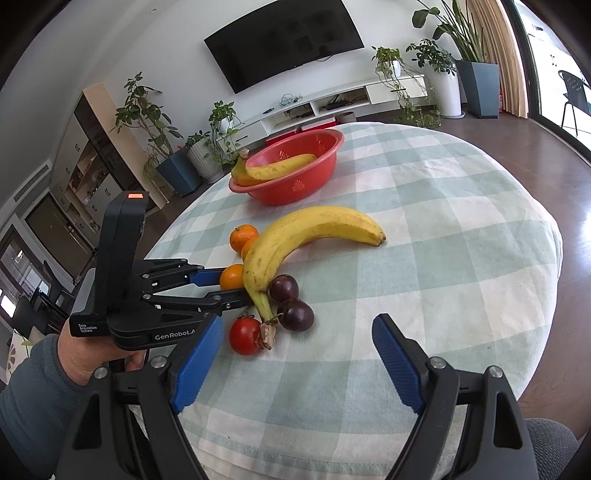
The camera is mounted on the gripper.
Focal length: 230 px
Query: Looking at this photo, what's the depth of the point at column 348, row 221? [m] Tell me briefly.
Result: Estimated at 0.20 m.
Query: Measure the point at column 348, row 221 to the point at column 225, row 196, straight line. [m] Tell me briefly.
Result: That's roughly 0.35 m.
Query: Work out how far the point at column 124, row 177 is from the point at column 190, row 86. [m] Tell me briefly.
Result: roughly 1.65 m
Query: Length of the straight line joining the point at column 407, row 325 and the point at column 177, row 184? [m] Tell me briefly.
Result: roughly 2.83 m
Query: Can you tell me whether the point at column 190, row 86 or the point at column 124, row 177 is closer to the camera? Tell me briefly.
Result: That would be the point at column 190, row 86.
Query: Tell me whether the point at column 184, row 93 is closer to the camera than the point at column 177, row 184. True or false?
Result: true
